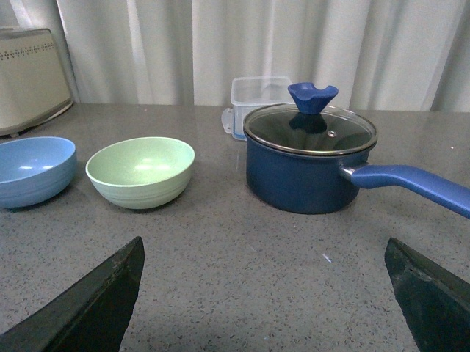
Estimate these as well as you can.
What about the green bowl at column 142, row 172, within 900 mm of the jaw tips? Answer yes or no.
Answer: Yes
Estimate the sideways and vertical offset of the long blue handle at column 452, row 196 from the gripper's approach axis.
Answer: 168 mm to the right, 60 mm down
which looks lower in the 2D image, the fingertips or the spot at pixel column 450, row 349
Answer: The spot at pixel column 450, row 349
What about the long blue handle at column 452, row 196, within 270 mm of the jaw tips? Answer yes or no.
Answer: Yes
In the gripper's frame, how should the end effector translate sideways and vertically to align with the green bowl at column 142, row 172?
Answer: 146 mm to the left, 138 mm down
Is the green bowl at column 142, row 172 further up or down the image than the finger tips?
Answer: Up
